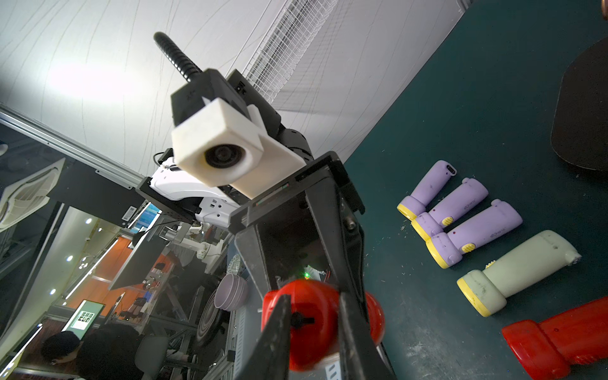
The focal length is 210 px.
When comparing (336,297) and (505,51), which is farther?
(505,51)

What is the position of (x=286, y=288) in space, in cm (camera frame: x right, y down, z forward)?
(-1.1, 4.4, 9.7)

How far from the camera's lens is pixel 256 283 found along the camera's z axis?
0.13m

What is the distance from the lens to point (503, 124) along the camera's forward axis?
388 millimetres

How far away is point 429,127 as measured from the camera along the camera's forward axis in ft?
1.72

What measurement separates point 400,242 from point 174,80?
0.68 m

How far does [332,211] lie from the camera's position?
13.4 centimetres

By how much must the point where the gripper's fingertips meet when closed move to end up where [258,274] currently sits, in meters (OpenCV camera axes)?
(-0.033, 0.001, 0.038)

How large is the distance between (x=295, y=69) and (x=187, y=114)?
59.4cm

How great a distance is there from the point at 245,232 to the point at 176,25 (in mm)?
621

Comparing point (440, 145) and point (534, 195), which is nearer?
point (534, 195)

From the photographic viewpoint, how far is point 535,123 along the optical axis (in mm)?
349

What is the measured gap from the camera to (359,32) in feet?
2.02

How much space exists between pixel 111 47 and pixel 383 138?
2.421 ft

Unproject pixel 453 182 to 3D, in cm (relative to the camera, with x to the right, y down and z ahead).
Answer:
(26.9, -0.4, 40.5)

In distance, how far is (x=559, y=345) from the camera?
0.20 m

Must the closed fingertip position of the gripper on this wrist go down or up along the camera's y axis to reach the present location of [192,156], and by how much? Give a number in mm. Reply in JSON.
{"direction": "up", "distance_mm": 63}

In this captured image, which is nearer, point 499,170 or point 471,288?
point 471,288

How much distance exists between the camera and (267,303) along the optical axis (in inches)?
3.95

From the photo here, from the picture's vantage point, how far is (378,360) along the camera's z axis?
61mm

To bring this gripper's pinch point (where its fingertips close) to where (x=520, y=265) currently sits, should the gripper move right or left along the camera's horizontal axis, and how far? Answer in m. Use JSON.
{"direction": "right", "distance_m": 0.244}

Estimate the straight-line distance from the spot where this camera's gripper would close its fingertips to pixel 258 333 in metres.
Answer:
0.66

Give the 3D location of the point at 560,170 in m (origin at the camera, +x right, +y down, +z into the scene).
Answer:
(0.344, -0.018, 0.293)

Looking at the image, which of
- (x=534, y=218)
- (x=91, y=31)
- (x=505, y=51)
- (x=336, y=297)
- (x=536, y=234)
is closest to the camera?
(x=336, y=297)

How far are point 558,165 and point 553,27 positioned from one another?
30.3 cm

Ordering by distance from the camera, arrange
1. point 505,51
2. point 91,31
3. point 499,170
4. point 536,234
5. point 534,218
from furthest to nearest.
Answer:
point 91,31, point 505,51, point 499,170, point 534,218, point 536,234
